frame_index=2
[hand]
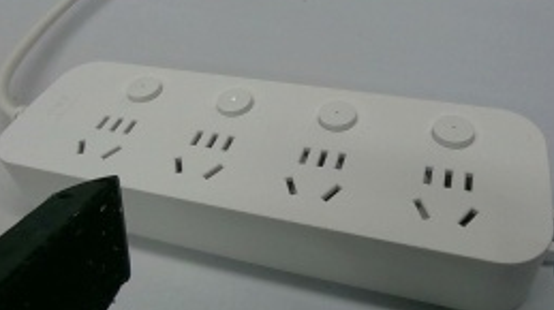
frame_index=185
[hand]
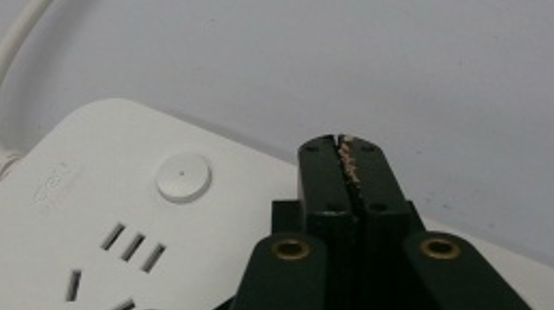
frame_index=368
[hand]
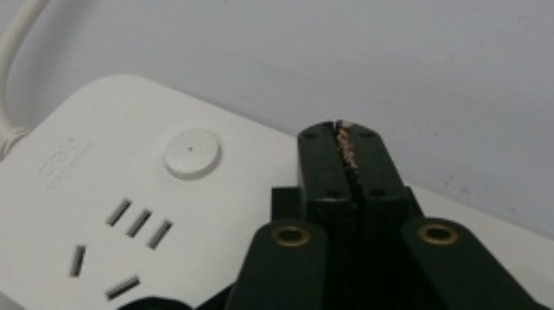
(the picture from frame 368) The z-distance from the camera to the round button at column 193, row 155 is 0.12 metres.
